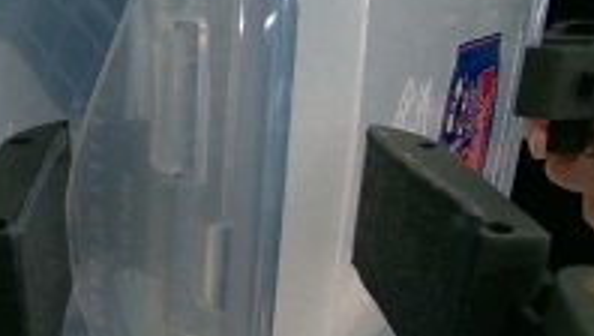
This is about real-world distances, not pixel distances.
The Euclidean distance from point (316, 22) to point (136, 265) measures 6 centimetres.
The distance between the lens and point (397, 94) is 18 centimetres.
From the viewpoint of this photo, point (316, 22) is 12 centimetres away.
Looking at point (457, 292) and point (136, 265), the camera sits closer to point (457, 292).
